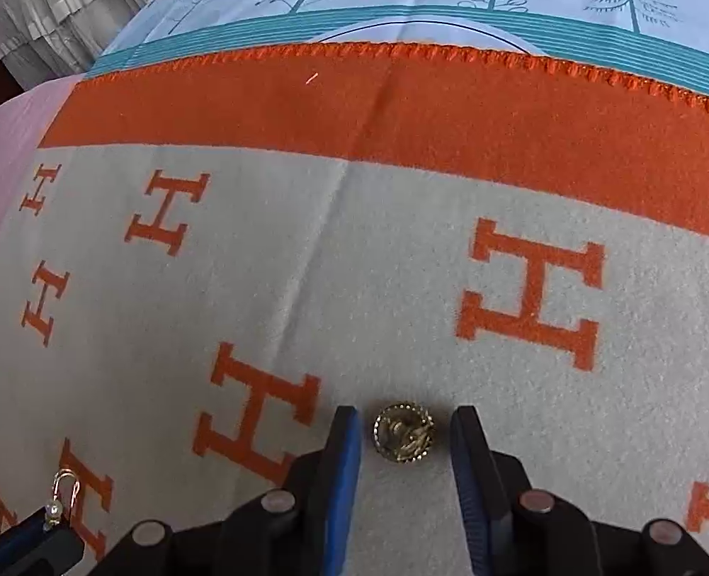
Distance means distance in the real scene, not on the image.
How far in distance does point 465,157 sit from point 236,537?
5.77 inches

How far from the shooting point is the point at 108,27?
107.5 centimetres

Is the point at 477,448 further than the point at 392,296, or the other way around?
the point at 392,296

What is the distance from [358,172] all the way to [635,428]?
0.138 meters

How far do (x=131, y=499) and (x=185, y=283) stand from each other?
0.096 m

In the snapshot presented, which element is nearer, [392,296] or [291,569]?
[291,569]

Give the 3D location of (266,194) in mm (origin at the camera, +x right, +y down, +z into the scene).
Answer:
(-38, -40, 181)

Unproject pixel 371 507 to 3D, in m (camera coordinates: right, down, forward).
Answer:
(0.004, 0.068, 0.123)

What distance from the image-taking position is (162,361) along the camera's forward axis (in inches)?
6.59

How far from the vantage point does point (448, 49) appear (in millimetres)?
182

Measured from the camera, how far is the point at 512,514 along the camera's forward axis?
70mm

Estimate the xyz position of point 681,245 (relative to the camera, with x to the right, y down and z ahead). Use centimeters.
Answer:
(11.3, -1.6, 12.0)

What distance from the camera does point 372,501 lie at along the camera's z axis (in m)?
0.123

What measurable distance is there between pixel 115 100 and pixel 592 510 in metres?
0.370

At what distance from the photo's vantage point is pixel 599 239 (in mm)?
131

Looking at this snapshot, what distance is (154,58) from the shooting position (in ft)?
0.920

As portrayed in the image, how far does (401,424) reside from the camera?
0.127 m

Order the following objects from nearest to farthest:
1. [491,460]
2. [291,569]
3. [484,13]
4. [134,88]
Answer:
1. [291,569]
2. [491,460]
3. [484,13]
4. [134,88]

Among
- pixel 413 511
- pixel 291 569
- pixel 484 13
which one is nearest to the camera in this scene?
pixel 291 569

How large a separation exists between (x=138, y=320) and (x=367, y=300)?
108mm

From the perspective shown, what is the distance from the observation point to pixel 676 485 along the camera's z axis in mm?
94

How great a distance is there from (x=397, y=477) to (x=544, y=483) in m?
0.045

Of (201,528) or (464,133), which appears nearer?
(201,528)
